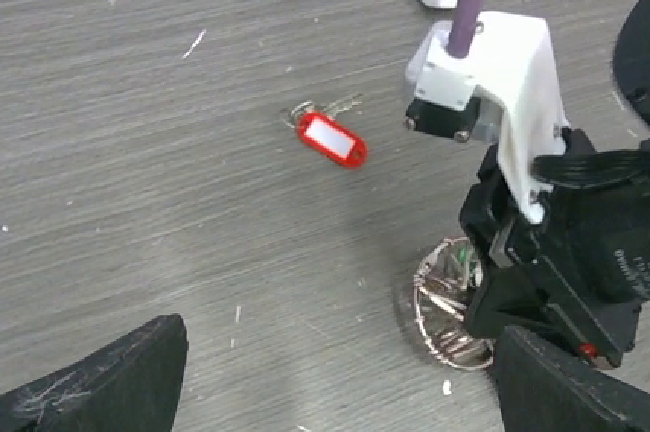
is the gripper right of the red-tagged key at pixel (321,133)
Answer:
Yes
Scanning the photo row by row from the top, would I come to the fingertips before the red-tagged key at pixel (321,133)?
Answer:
No
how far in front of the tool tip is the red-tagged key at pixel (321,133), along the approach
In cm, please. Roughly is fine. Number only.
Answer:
23
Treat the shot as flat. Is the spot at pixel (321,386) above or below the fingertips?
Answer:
Below
